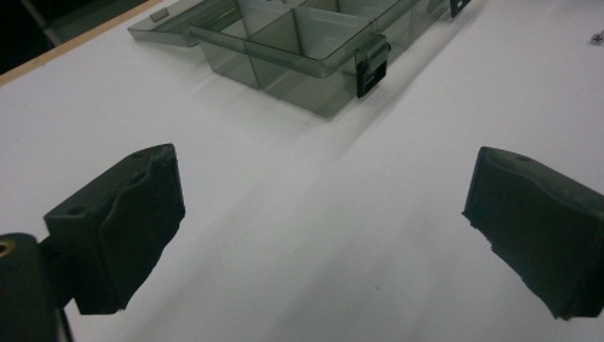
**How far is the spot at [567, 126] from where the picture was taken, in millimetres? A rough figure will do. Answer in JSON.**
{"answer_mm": 161}

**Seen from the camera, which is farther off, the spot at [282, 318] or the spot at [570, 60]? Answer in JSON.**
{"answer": "spot at [570, 60]"}

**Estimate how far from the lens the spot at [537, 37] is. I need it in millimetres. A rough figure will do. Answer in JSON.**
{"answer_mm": 215}

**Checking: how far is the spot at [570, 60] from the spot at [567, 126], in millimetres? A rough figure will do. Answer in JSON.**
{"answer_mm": 64}

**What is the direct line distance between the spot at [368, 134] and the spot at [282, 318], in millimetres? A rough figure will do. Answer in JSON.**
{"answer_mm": 109}

